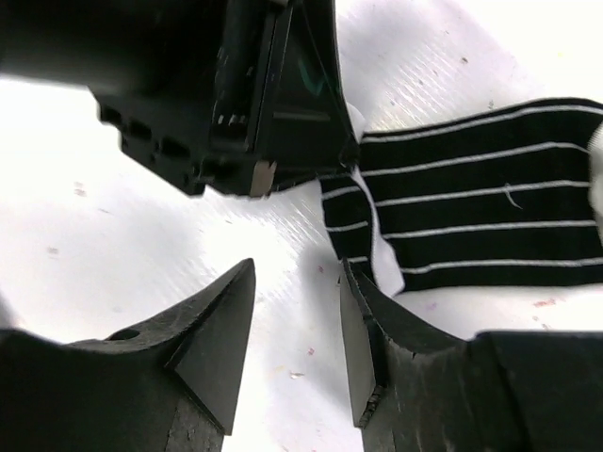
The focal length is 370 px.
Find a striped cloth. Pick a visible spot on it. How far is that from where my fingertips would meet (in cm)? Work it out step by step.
Where the fingertips would meet: at (295, 270), depth ~ 14.9 cm
Striped cloth: at (476, 200), depth ~ 17.9 cm
Forward = object depth - fingertip depth = 17.9 - 14.9 = 3.0 cm
Right of the fingertips ~ 8.6 cm
Down from the fingertips ~ -3.0 cm
Straight-line distance = sqrt(forward**2 + right**2 + down**2) = sqrt(3.0**2 + 8.6**2 + (-3.0)**2) = 9.6 cm
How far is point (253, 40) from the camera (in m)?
0.083
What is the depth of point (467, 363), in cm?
3.7
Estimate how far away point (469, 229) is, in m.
0.179
